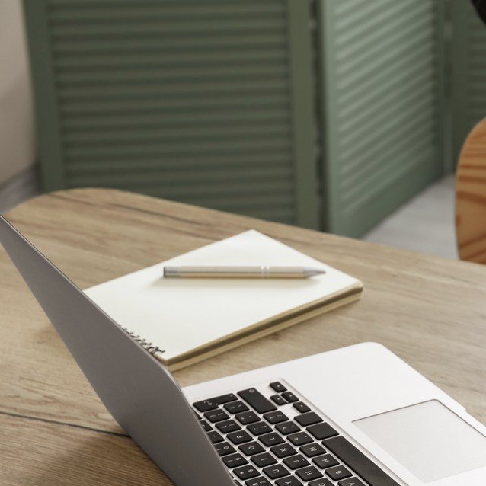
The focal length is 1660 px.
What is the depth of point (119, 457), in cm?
127.4
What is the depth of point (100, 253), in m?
1.602
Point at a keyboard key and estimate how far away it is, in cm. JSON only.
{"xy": [362, 466], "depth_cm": 124.0}
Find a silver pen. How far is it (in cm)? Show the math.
Pixel: (242, 272)
Edge pixels: (164, 272), (322, 272)
Size in pixels = 322 - 164 = 158 px
Actual size ≈ 14.6 cm
Depth = focal length × actual size / size in pixels = 1660 × 14.6 / 158 = 153.4 cm
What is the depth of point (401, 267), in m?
1.588
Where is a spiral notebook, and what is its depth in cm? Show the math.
Pixel: (219, 300)
Edge pixels: (110, 316), (355, 279)
Size in pixels = √((355 - 110)² + (316 - 279)²) = 248 px
Actual size ≈ 22.3 cm
Depth = focal length × actual size / size in pixels = 1660 × 22.3 / 248 = 149.3 cm
